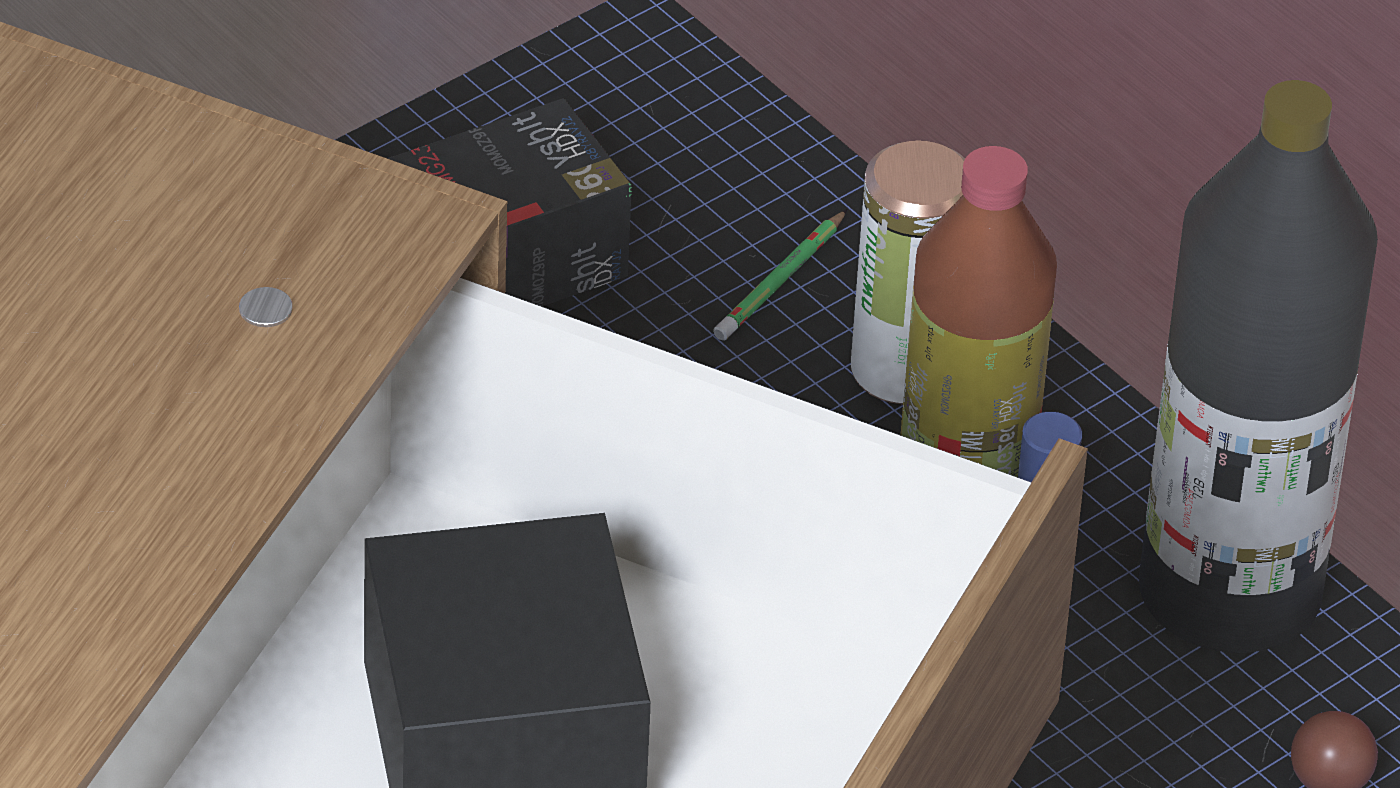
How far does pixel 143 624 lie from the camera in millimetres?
2373

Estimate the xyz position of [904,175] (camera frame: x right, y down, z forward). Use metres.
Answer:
(0.097, -0.104, 3.065)

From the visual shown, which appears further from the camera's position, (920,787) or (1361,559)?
(1361,559)

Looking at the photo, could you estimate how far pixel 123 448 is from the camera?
2.436 m

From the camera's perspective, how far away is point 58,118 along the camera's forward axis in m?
2.565

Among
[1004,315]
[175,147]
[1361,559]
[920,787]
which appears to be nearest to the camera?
[920,787]

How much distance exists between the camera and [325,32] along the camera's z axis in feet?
15.174

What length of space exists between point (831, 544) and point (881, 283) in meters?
0.547

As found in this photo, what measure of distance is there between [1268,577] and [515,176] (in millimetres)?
433

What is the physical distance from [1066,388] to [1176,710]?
0.708ft

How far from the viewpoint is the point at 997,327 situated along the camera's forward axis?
9.866 ft

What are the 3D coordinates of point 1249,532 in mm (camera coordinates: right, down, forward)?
(254, 64, 2979)

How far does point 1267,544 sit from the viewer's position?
2.986 metres

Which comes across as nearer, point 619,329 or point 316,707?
point 316,707

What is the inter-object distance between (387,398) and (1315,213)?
0.480m

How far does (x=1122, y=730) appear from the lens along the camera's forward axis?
9.841ft

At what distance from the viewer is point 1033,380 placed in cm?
304.8

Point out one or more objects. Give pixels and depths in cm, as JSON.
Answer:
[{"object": "pen", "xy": [778, 277], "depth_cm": 319.5}, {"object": "ball", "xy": [1334, 751], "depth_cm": 294.7}]
